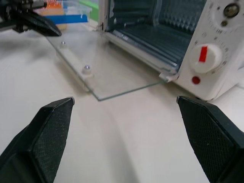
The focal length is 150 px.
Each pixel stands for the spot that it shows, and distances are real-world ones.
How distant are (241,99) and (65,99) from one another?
0.979ft

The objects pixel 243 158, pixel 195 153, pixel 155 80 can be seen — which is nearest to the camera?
pixel 243 158

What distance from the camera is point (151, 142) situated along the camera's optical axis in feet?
0.584

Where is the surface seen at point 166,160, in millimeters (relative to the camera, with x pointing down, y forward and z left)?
(74, 159, -49)

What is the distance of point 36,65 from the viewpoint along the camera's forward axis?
0.301 metres

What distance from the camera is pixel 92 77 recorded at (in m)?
0.240

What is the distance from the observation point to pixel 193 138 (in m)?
0.082

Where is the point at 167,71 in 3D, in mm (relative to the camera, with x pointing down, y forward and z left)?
(-34, 264, -83)

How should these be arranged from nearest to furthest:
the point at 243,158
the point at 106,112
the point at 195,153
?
the point at 243,158
the point at 195,153
the point at 106,112

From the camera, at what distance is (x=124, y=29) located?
0.415 metres

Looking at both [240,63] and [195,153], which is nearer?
[195,153]

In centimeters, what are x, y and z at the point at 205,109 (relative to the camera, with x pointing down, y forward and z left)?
(0.9, 7.3, -4.2)

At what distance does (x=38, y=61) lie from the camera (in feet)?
1.026

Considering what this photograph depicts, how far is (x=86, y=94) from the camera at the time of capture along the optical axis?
240mm

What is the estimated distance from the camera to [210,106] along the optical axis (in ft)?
0.245

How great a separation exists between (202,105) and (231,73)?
0.605 ft

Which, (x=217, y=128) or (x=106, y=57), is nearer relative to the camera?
(x=217, y=128)

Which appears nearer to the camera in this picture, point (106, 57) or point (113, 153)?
point (113, 153)

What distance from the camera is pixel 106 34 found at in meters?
0.377

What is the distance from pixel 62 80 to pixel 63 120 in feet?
0.654

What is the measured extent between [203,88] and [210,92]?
0.49 inches

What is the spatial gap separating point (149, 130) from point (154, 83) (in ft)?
0.372

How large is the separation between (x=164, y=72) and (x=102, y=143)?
16.2cm
